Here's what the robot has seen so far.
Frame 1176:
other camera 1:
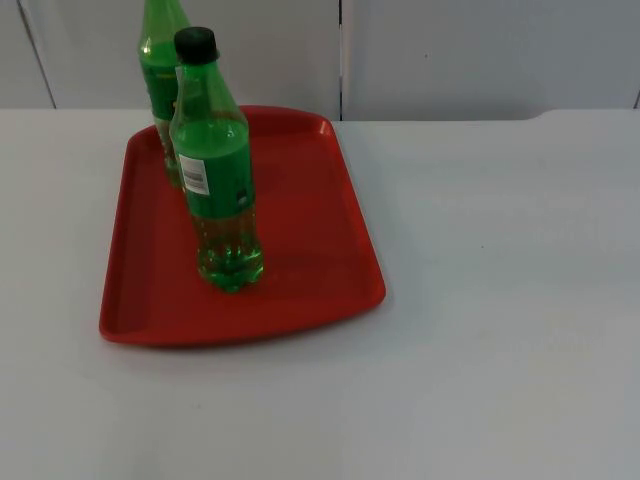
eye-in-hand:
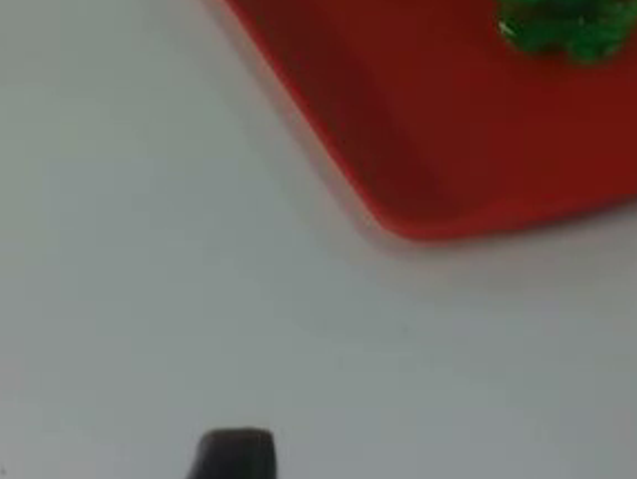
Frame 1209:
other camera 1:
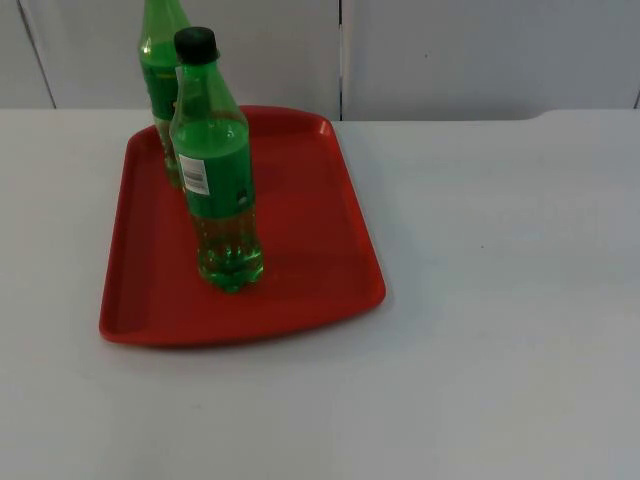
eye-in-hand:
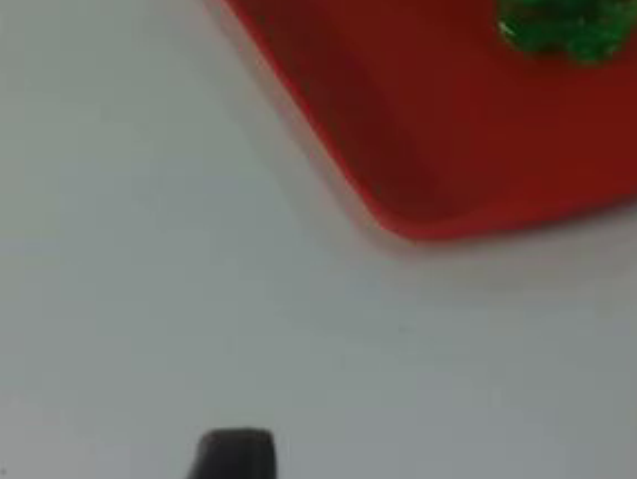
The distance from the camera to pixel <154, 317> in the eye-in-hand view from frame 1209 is 47.8 cm.
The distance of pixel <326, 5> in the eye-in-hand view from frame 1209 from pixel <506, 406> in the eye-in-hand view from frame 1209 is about 19.4 cm.
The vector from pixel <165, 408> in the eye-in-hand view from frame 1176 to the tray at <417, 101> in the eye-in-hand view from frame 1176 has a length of 15.8 cm.
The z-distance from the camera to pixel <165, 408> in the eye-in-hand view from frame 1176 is 45.7 cm.
